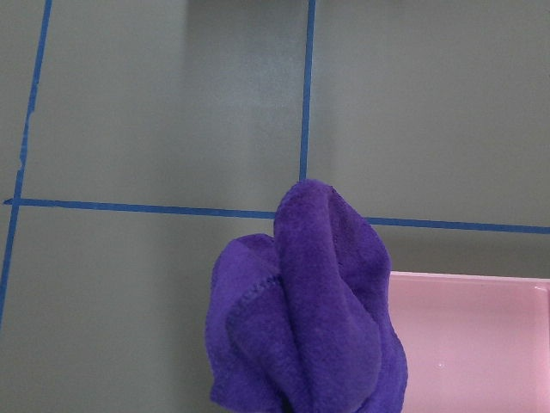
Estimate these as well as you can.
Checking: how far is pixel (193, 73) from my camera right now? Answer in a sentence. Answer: The distance between the lens and pixel (193, 73) is 59.2cm.
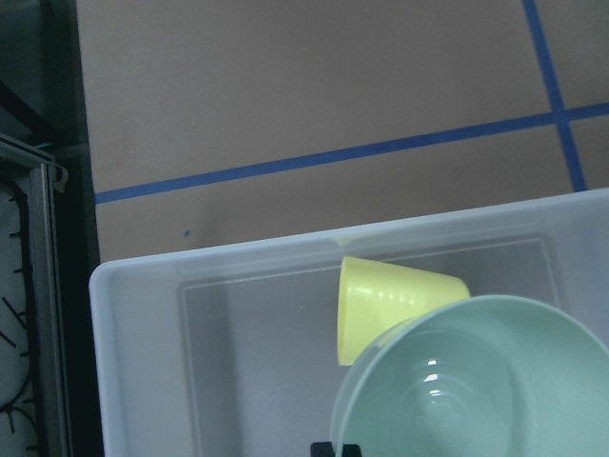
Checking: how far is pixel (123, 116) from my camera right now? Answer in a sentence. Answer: The distance between the lens and pixel (123, 116) is 40.0cm.
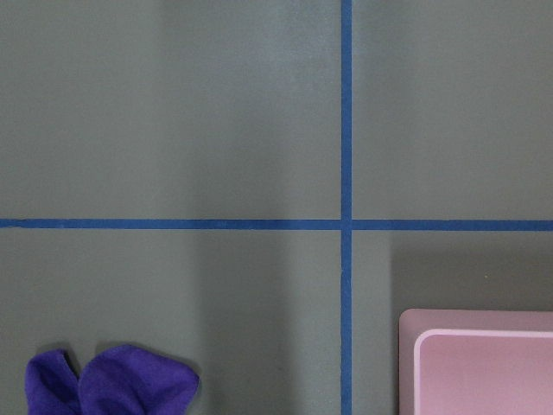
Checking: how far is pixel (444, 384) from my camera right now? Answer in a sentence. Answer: The distance between the lens and pixel (444, 384) is 36.2cm.
